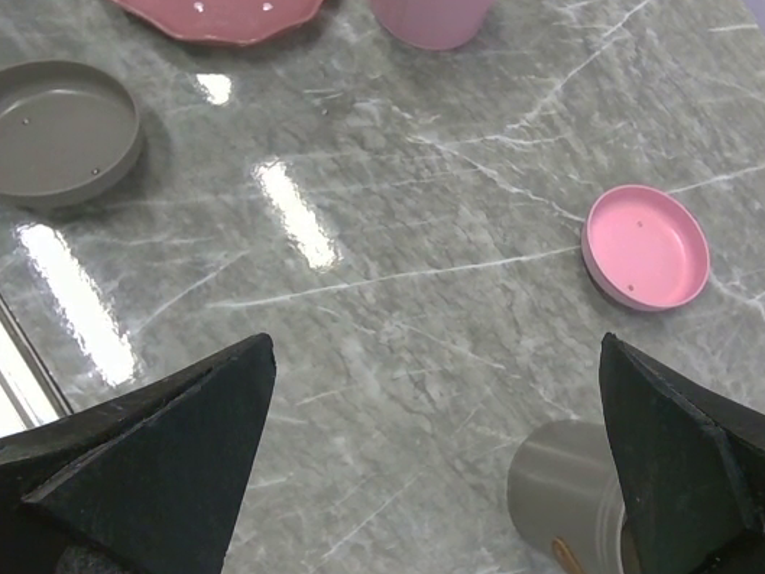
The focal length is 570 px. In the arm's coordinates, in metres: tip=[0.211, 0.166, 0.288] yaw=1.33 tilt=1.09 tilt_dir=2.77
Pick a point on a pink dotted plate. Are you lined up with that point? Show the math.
Pink dotted plate: at (221, 0)
Going straight down, the gripper lands at: (353, 379)
Gap right in the image ≈ -0.112 m
Gap up in the image ≈ 0.284 m
Image right, in the arm's axes = (cos(yaw), sin(yaw)) = (cos(1.33), sin(1.33)) = (0.238, 0.971)
Image up, in the arm's axes = (-sin(yaw), cos(yaw)) = (-0.971, 0.238)
Move = gap right × image right + gap up × image up = -0.112 × (0.238, 0.971) + 0.284 × (-0.971, 0.238) = (-0.302, -0.041) m
Goal = tip + move = (0.211, 0.166) + (-0.302, -0.041) = (-0.091, 0.125) m
Length of the move = √((-0.302)² + (-0.041)²) = 0.305 m
Lined up (within 0.02 m)? 0.305 ≥ 0.02, so no
